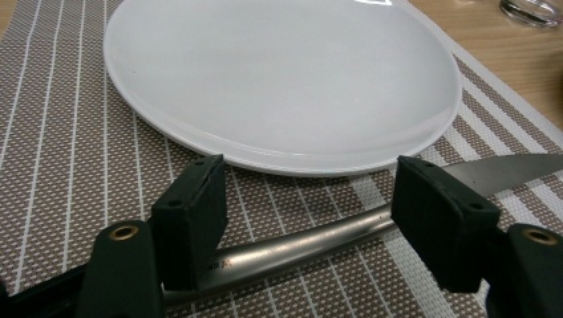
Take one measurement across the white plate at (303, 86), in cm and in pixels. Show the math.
Physical span ~ 17.5 cm
Edges: (117, 88), (460, 88)
Span in pixels = 460 - 117 = 343 px
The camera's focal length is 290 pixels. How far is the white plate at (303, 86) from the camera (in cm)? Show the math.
Depth = focal length * physical span / span in pixels = 290 * 17.5 / 343 = 14.8 cm
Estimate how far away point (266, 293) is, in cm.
10.1
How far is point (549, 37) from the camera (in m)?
0.26
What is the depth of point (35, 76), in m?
0.15
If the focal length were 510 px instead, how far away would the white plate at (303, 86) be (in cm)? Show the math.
Depth = focal length * physical span / span in pixels = 510 * 17.5 / 343 = 26.0 cm
